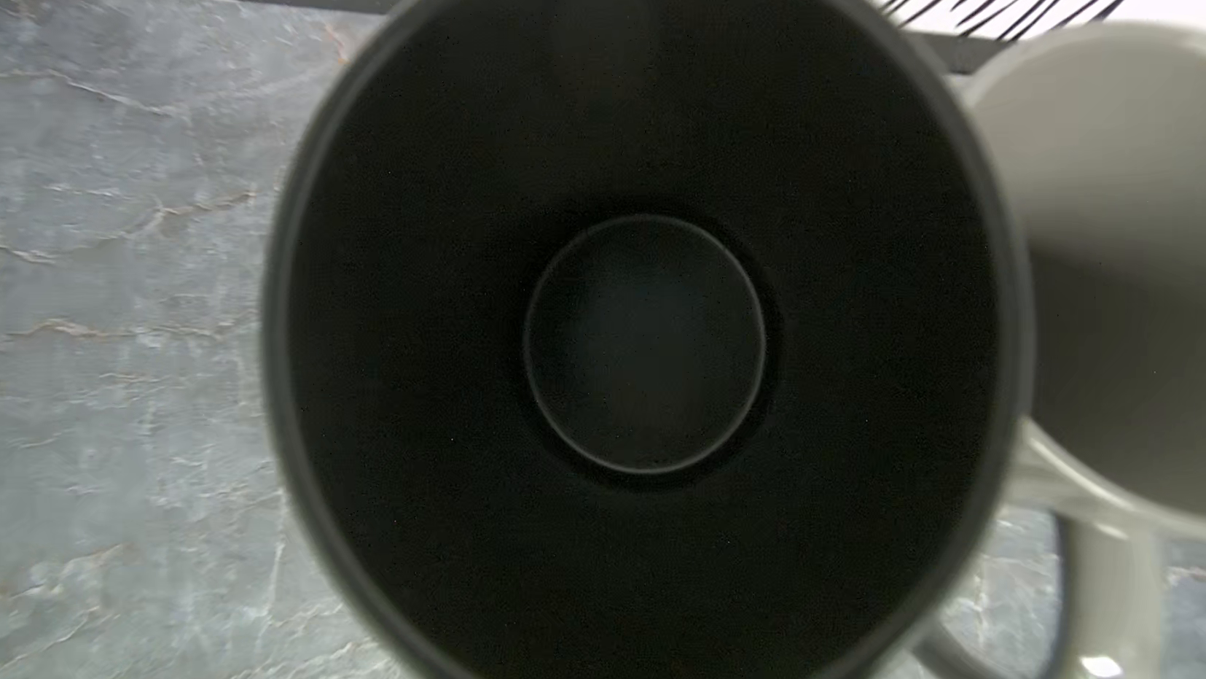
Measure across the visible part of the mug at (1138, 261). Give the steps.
Actual size: about 8.2 cm
Endpoints: (1138, 24), (1138, 543)
Size in pixels = 543 - 24 = 519 px
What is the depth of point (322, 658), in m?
0.166
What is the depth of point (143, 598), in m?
0.171
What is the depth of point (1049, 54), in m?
0.084
